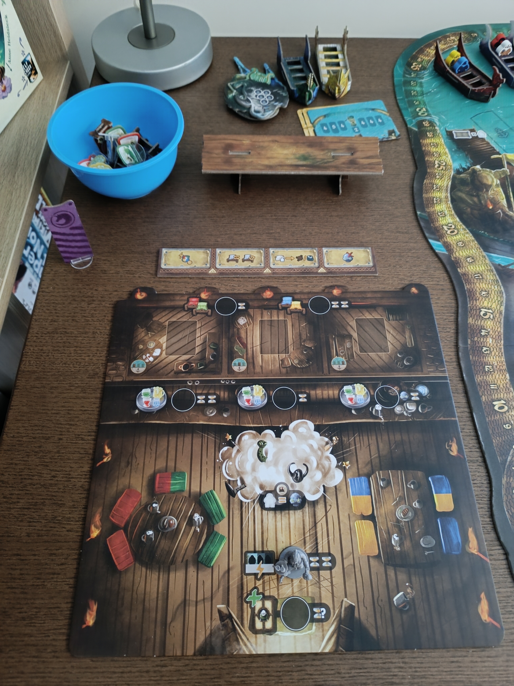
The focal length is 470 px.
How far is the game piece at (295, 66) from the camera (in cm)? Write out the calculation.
Edges: (279, 37), (293, 99)
Actual size ≈ 7.2 cm
Size in pixels = sqrt((293 - 279)^2 + (99 - 37)^2) = 64 px
Distance = focal length * actual size / size in pixels = 470 * 7.2 / 64 = 52.9 cm
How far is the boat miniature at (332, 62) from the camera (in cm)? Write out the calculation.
Edges: (316, 27), (338, 98)
Actual size ≈ 8.7 cm
Size in pixels = sqrt((338 - 316)^2 + (98 - 27)^2) = 74 px
Distance = focal length * actual size / size in pixels = 470 * 8.7 / 74 = 55.3 cm
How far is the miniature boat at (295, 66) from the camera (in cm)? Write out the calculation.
Edges: (278, 37), (292, 98)
Actual size ≈ 7.2 cm
Size in pixels = sqrt((292 - 278)^2 + (98 - 37)^2) = 63 px
Distance = focal length * actual size / size in pixels = 470 * 7.2 / 63 = 53.7 cm
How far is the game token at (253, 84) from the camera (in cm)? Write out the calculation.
Edges: (225, 93), (288, 93)
Actual size ≈ 7.2 cm
Size in pixels = 288 - 225 = 63 px
Distance = focal length * actual size / size in pixels = 470 * 7.2 / 63 = 53.7 cm
